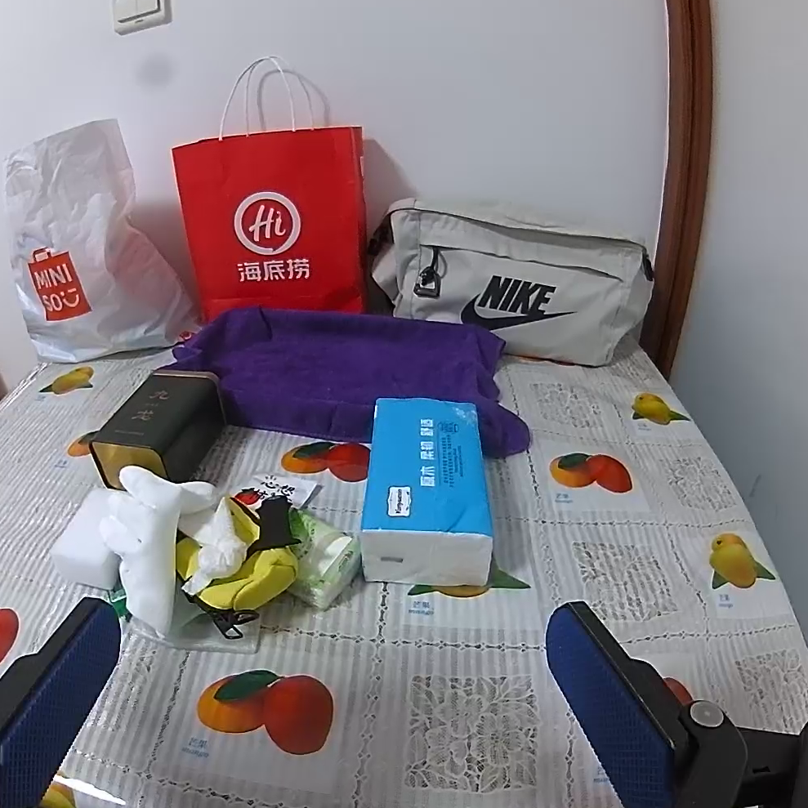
Input: Which side should I shove the red paper bag at [271, 203] from, left or right, so it slides out of the frame across the closer side edge?
Output: right
Input: When the red paper bag at [271, 203] is dragged toward the photo's centre, which side of it trails, left or right?
Output: left
